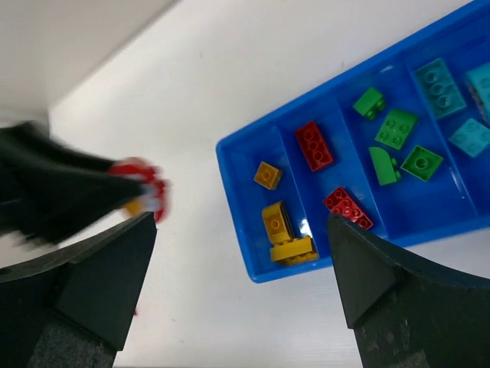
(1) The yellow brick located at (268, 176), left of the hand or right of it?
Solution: right
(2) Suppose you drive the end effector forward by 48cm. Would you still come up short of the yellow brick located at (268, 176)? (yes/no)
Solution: no
